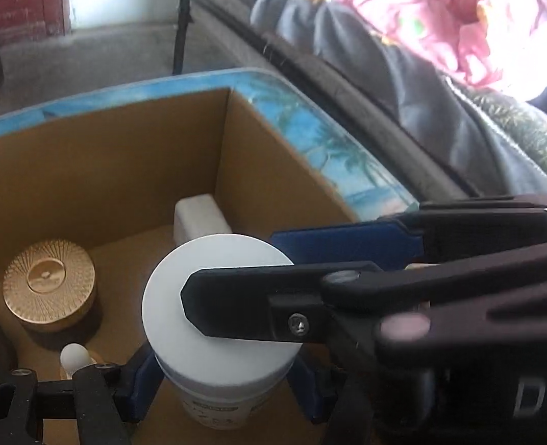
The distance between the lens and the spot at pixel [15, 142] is 16.3 cm.
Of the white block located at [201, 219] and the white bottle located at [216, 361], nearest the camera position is the white bottle.
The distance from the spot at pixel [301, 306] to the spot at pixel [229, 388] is 3.4 cm.
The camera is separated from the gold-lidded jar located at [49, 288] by 17.5 cm.
